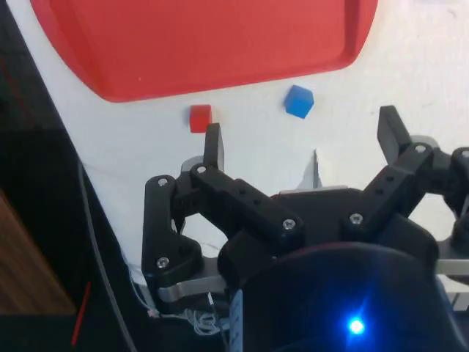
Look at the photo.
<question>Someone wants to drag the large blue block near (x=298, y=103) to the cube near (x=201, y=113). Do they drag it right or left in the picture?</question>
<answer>left</answer>
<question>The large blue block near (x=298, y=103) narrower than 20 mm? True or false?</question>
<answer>false</answer>
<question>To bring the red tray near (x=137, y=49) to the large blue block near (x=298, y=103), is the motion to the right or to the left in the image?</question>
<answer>right</answer>
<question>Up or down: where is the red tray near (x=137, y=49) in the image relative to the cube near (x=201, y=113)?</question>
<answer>up</answer>
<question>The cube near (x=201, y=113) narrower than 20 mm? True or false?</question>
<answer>false</answer>
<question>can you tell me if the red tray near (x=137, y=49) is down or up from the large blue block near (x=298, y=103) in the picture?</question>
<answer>up</answer>
